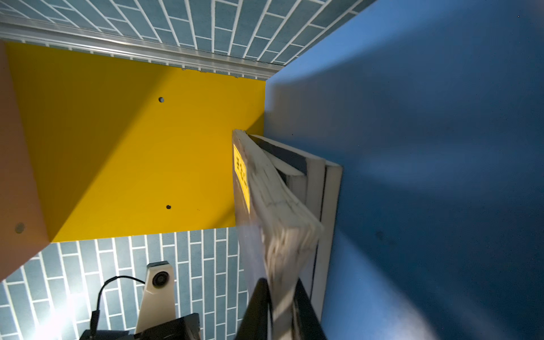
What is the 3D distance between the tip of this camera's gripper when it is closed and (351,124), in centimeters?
8.6

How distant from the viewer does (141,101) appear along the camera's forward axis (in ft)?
0.72

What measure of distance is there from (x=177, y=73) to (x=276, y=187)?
0.21m

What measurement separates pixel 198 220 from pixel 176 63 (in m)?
0.43

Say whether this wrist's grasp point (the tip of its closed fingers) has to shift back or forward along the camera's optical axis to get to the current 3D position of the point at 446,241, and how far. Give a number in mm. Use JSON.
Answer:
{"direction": "back", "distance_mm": 34}

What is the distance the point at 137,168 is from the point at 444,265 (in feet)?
0.94

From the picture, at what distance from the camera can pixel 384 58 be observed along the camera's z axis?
81 mm

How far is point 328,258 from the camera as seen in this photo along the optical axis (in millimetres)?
120

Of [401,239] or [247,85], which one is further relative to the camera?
[247,85]

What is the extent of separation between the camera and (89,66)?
0.20m

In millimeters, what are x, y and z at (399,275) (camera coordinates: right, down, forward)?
(50, 37, 76)

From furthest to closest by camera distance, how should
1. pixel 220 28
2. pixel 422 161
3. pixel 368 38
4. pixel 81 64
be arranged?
1. pixel 220 28
2. pixel 81 64
3. pixel 368 38
4. pixel 422 161

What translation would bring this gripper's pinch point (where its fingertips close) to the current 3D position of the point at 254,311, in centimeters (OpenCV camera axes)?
(-0.8, -0.4, -2.4)

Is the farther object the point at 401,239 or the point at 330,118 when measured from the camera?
the point at 330,118

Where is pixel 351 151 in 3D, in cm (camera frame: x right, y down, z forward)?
(4.1, -1.2, 10.2)

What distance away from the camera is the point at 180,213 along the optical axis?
265 mm

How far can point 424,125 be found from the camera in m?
0.07

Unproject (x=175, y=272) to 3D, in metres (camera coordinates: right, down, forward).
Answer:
(-0.328, 0.299, 0.636)

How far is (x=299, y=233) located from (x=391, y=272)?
43 mm

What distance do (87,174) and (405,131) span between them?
0.31 m

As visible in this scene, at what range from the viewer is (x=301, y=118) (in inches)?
6.19

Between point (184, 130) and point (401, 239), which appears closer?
point (401, 239)

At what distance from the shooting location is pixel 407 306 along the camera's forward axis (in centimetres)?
7.4

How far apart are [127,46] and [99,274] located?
0.59 meters

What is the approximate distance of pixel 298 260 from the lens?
7.7cm

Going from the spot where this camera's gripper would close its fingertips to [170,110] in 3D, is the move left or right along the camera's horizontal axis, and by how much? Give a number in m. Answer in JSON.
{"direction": "left", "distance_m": 0.127}

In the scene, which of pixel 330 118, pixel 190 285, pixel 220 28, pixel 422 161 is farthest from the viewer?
pixel 190 285
